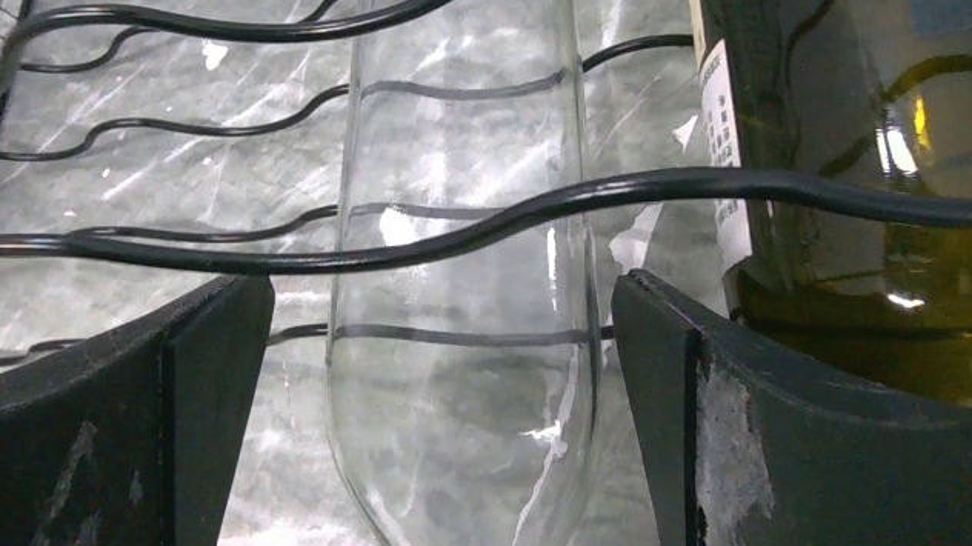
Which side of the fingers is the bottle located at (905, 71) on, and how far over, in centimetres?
7.9 cm right.

